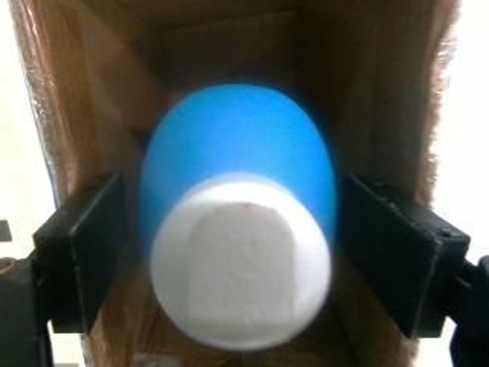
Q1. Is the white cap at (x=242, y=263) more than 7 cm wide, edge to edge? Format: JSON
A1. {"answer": false}

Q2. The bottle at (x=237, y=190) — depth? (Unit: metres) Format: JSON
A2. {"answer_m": 0.054}

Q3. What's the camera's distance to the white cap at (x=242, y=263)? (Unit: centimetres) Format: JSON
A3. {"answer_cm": 5.4}

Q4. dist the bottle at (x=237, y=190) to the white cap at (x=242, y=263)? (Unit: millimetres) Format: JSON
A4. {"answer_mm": 12}

